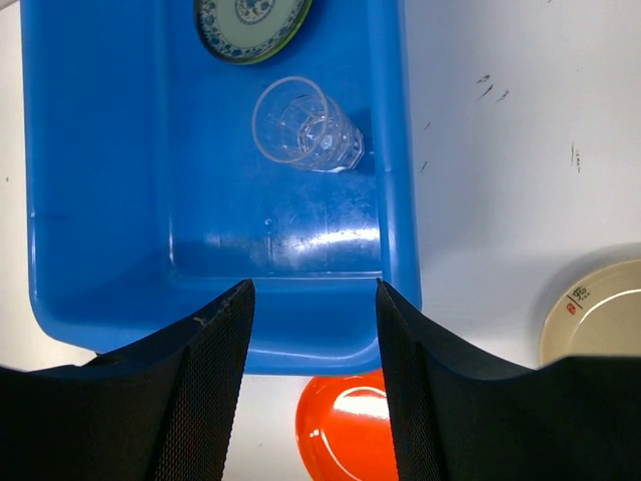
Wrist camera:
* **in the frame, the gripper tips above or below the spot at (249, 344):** Above
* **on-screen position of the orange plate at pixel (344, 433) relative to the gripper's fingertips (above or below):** Below
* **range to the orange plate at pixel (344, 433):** 0.39 m
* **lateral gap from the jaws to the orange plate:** Right 0.02 m
